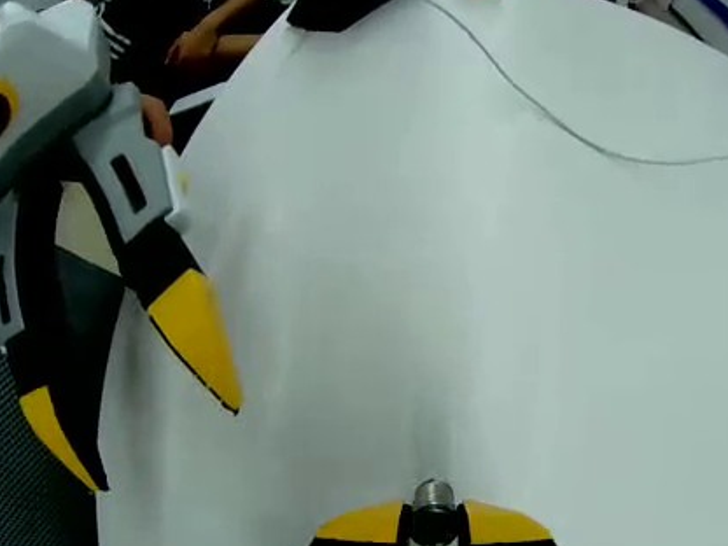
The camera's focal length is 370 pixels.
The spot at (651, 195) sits nineteen centimetres from the camera.
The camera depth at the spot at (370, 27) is thirty-one centimetres.
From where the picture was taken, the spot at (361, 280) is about eighteen centimetres away.
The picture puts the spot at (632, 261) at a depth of seventeen centimetres.
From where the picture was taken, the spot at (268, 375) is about seventeen centimetres away.
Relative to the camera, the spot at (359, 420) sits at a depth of sixteen centimetres.
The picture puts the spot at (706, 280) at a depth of sixteen centimetres.
